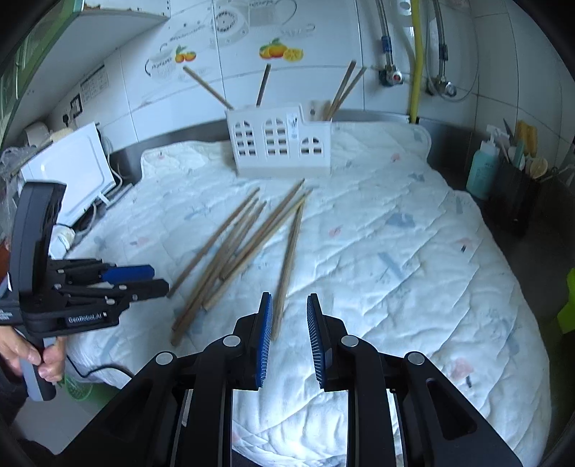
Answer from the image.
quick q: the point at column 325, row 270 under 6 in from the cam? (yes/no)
No
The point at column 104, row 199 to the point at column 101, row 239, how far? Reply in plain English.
Around 10.1 in, point to point.
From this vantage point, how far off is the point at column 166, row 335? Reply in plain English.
It's 7.0 in away.
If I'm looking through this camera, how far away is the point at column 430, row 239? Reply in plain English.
Looks like 9.4 in.
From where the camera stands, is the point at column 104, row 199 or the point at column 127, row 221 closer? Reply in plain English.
The closer one is the point at column 127, row 221.
